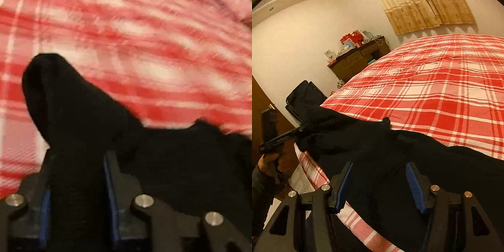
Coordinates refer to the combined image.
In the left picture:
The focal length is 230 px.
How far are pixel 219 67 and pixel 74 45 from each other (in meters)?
0.363

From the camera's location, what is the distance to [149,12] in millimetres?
640

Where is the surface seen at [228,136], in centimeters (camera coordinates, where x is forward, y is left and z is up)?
(29.4, -14.1, -1.7)

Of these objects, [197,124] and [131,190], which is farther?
[197,124]

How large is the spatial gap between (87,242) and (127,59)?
0.327 meters

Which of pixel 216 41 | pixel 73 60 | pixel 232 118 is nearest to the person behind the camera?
pixel 73 60

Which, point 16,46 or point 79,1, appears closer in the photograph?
point 16,46

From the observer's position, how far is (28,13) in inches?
14.08

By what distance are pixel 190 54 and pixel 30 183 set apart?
49.3 centimetres

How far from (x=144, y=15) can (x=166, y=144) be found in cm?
48.4

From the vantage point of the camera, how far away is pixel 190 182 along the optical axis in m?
0.219

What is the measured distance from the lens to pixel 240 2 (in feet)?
4.116

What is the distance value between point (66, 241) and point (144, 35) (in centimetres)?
46.2

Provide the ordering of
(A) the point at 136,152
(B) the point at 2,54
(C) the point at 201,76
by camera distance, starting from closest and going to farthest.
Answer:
(A) the point at 136,152
(B) the point at 2,54
(C) the point at 201,76

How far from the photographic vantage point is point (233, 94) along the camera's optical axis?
1.468ft

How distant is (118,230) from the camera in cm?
7.1

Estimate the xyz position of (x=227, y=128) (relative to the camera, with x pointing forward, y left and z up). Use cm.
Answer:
(34.5, -16.3, -0.7)

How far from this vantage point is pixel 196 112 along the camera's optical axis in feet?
1.122

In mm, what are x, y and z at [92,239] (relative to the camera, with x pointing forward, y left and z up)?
(91, 12, -49)

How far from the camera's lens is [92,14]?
18.39 inches

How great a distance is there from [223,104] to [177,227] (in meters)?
0.370

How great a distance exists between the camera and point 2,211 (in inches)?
2.62

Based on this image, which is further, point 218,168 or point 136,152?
point 218,168
